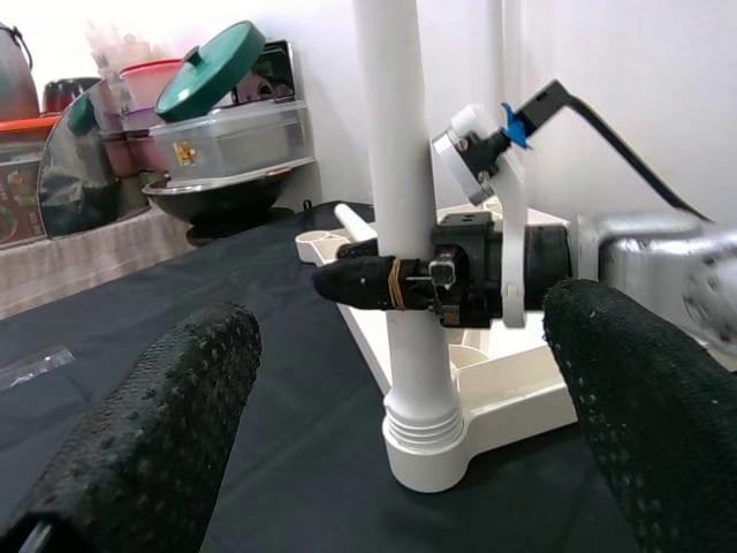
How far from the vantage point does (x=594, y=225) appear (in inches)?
8.63

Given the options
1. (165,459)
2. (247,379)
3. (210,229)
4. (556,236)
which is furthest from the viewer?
(210,229)

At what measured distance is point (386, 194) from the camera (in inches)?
9.50

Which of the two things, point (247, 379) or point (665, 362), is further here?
point (247, 379)

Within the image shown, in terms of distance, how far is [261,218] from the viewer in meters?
1.060

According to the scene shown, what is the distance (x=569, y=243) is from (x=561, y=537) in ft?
0.523

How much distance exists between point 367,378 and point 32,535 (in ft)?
1.195

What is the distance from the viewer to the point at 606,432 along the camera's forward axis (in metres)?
0.077

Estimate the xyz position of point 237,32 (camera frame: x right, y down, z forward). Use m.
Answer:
(-0.285, -0.486, 0.949)

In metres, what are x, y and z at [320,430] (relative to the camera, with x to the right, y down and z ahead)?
(-0.042, 0.121, 0.351)

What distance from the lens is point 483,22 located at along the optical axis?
733mm

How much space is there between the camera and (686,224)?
206 millimetres

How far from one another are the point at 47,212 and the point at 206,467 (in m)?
1.190

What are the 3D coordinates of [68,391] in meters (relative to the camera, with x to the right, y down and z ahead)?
(-0.289, 0.114, 0.430)

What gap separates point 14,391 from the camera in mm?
439

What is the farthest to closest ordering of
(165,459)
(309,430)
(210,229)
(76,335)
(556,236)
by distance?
(210,229)
(76,335)
(309,430)
(556,236)
(165,459)

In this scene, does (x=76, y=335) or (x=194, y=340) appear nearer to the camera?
(x=194, y=340)

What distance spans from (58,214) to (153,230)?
0.203 m

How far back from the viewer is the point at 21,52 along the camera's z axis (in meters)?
1.030

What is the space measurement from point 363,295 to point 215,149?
0.807m

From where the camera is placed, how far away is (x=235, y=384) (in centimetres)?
8.7

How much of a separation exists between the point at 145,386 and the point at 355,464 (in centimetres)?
27.5
